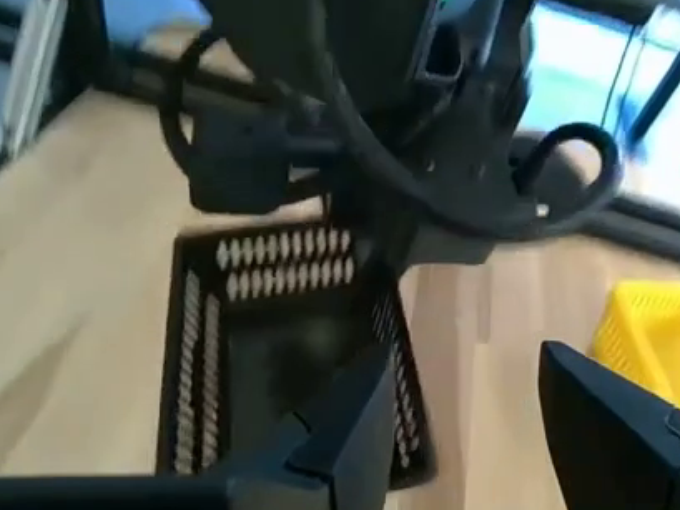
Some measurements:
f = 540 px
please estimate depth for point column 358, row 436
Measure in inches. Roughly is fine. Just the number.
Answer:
3
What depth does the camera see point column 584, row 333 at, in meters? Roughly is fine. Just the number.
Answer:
0.47
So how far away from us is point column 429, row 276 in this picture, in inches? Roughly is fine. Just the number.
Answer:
19
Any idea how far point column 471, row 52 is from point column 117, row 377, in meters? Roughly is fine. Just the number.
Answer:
0.32
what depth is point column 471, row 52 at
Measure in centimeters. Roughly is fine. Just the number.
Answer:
15
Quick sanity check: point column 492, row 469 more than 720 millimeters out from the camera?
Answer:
Nope
